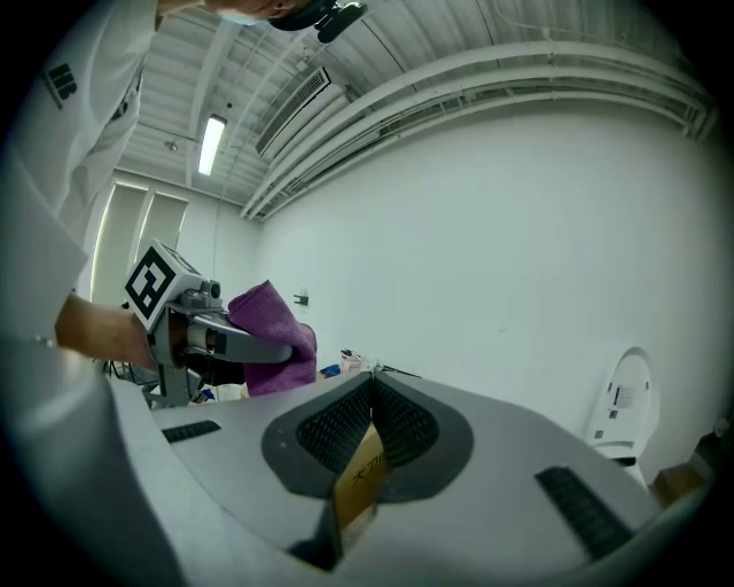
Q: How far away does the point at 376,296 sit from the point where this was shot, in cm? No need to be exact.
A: ~130 cm.
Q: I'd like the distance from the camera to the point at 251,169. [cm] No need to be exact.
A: ~215 cm.
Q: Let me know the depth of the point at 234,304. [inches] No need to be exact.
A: ~5 in.
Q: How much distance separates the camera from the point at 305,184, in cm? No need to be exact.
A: ~222 cm.
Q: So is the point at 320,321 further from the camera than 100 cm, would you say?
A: Yes.
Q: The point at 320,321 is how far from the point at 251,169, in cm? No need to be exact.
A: ~271 cm.
